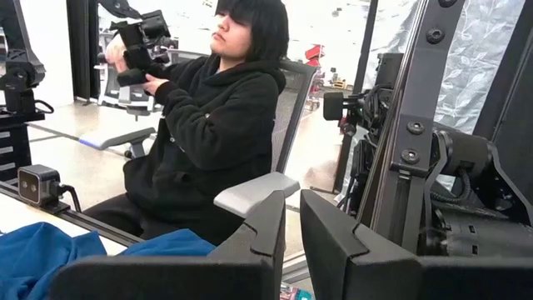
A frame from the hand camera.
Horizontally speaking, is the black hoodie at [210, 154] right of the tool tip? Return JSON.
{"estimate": false}

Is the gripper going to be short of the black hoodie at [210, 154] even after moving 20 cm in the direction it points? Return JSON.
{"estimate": true}

